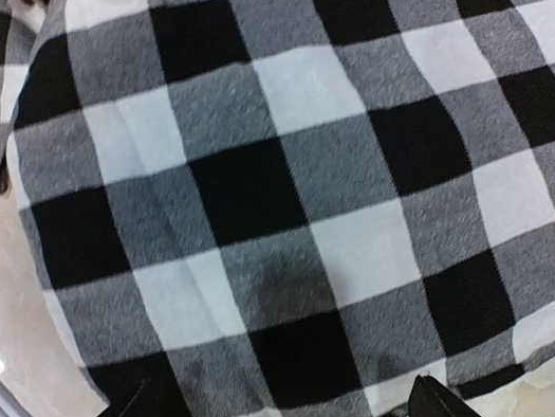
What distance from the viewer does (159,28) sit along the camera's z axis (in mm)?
145

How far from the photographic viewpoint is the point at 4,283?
0.606ft

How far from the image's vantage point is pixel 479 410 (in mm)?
149

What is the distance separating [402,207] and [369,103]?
0.161 feet

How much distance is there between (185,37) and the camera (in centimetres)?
14.9

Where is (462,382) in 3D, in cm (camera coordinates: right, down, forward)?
(9.4, 8.8, 15.2)

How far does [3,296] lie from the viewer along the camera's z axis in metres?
0.185

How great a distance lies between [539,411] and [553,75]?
19.1cm

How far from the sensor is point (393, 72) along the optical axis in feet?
0.527

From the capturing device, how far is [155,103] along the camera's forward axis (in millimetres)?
150

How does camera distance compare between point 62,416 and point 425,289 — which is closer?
point 425,289

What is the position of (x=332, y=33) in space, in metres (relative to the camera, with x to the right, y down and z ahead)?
(0.026, -0.084, 0.158)

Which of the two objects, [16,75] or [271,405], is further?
[16,75]

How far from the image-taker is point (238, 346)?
14.7cm

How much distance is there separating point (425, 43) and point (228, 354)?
177 millimetres

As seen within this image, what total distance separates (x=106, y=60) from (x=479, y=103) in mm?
179

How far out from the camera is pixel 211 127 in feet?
0.492

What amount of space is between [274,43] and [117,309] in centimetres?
13.9

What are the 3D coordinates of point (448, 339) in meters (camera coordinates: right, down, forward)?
(0.080, 0.061, 0.149)

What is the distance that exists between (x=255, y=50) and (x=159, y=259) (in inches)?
4.01
